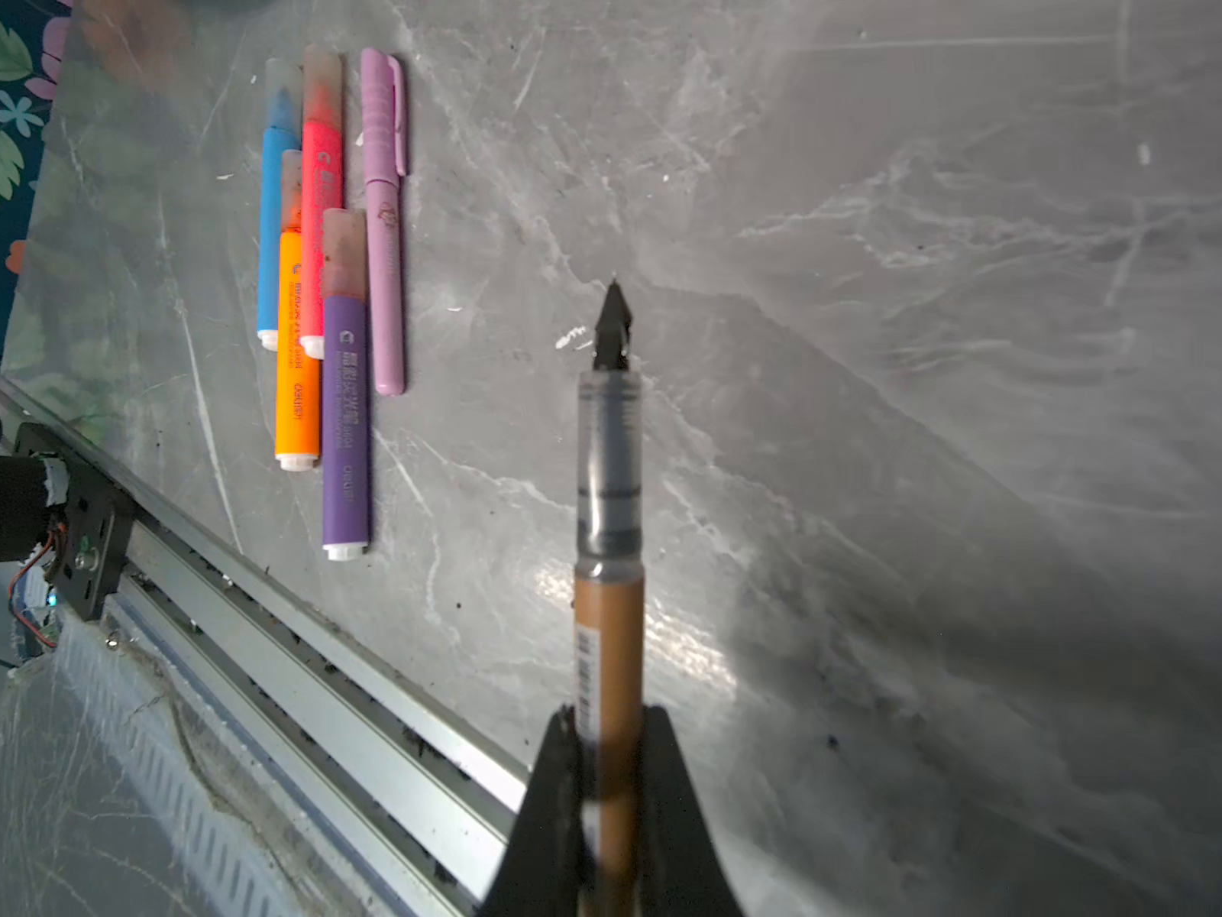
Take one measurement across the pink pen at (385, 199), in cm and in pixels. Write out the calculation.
Real span ≈ 13.4 cm
Edge pixels: (382, 53), (390, 395)
Apparent span = √((390 − 382)² + (395 − 53)²) = 342 px
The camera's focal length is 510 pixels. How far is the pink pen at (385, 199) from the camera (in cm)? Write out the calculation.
Distance = focal length × real span ÷ apparent span = 510 × 13.4 ÷ 342 = 20.0 cm
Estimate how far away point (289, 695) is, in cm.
21.4
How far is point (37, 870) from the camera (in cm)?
30.8
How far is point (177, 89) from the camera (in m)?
0.333
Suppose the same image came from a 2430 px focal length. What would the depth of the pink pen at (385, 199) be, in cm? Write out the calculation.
Distance = focal length × real span ÷ apparent span = 2430 × 13.4 ÷ 342 = 95.2 cm
